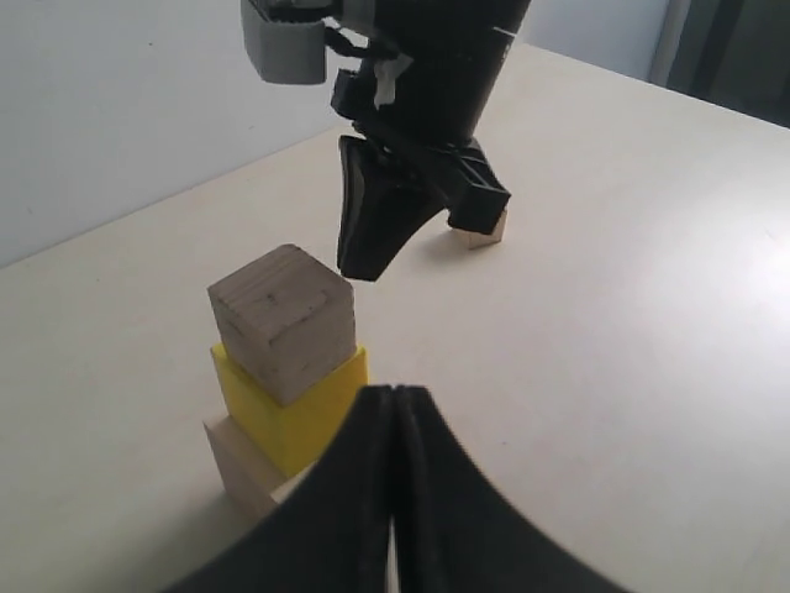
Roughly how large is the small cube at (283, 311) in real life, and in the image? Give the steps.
True span: about 6.7 cm
Opposite edges: (248, 265), (330, 372)
Apparent span = sqrt((330 - 248)^2 + (372 - 265)^2) = 135 px
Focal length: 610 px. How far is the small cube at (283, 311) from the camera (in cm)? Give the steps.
Distance = focal length * true span / apparent span = 610 * 6.7 / 135 = 30.3 cm
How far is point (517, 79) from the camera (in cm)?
94.7
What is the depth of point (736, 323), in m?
0.537
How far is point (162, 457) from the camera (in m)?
0.440
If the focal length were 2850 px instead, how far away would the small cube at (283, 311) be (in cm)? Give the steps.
Distance = focal length * true span / apparent span = 2850 * 6.7 / 135 = 141.4 cm
